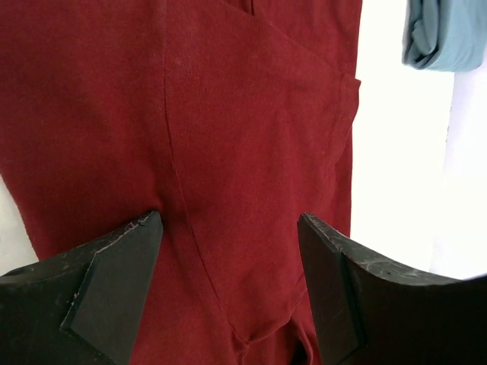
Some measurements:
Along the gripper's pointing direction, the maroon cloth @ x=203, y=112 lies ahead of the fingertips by 4.5 centimetres.
